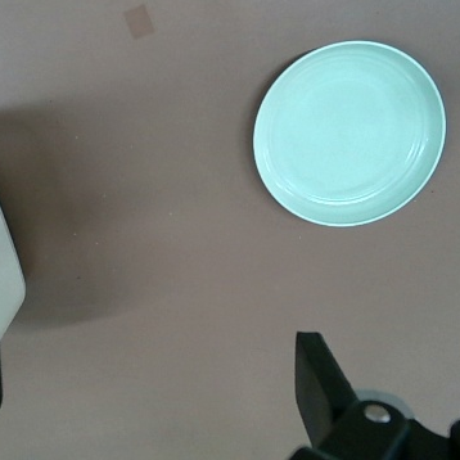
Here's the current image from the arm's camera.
**fingers -> the pale mint-green plate seen at [348, 135]: lateral, vertical, depth?**
right: 0.187m, up: 0.053m and forward: 0.374m

